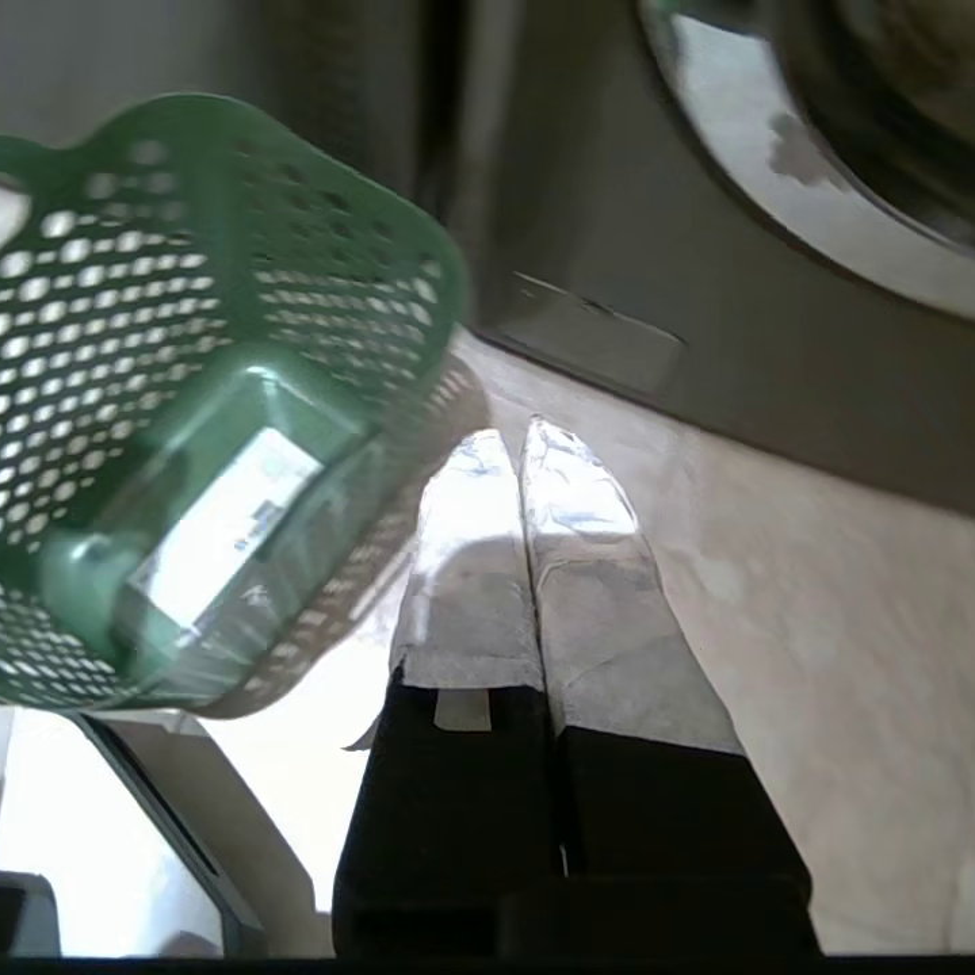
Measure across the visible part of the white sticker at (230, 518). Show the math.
Real size ≈ 19.2 cm
Edge pixels: (158, 607), (291, 443)
Size in the image = √((291 − 158)² + (607 − 443)²) = 211 px
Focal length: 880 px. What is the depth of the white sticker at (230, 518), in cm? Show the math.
Depth = focal length × real size / size in the image = 880 × 19.2 / 211 = 80.1 cm
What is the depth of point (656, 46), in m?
0.45
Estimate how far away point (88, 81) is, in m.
0.69
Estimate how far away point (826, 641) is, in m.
0.78
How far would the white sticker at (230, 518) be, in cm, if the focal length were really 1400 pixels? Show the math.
Depth = focal length × real size / size in the image = 1400 × 19.2 / 211 = 127.4 cm
